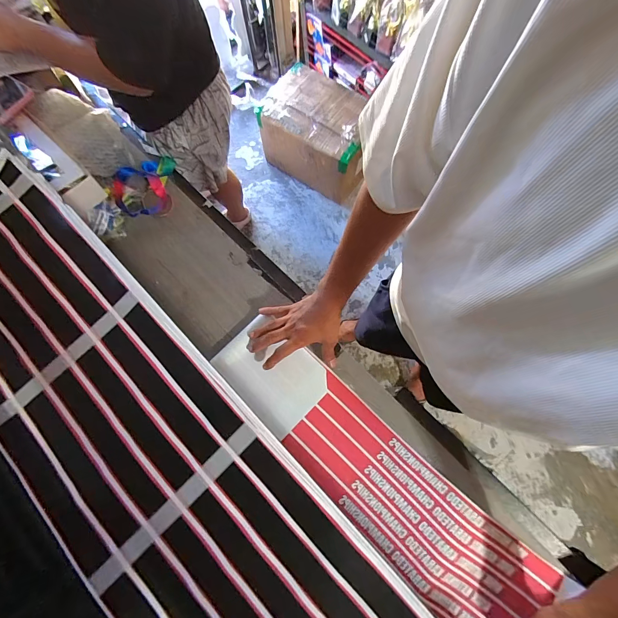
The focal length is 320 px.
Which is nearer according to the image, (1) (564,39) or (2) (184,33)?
(1) (564,39)

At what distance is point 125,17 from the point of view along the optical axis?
2.514 ft

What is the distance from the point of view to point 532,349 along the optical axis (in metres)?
0.295

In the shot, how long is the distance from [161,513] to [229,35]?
2472mm

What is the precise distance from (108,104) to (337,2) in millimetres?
941

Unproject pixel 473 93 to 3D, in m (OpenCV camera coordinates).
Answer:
(0.119, -0.156, 0.234)

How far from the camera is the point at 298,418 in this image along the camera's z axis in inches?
24.84

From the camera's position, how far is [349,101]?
1412 mm

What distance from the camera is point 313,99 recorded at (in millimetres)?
1429

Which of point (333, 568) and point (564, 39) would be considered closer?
point (564, 39)

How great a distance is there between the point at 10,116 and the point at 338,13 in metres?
1.220

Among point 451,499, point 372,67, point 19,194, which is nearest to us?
point 19,194

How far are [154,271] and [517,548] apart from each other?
2.851 feet

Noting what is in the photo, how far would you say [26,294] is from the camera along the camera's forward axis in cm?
38.7

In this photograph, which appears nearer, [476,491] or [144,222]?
[476,491]

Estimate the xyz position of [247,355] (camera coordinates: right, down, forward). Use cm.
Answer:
(-12.4, 9.4, 65.1)

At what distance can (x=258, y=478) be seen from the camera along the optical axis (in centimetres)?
33.0

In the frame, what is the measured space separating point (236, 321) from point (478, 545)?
59.1 centimetres

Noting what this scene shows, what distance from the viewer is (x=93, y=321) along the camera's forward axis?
14.90 inches

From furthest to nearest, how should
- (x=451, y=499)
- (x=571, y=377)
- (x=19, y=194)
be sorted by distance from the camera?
1. (x=451, y=499)
2. (x=19, y=194)
3. (x=571, y=377)

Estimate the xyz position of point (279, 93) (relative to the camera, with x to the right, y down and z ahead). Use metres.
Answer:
(-0.129, -0.947, 1.428)

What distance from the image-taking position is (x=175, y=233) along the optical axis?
737 millimetres

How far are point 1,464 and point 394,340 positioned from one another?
637 mm
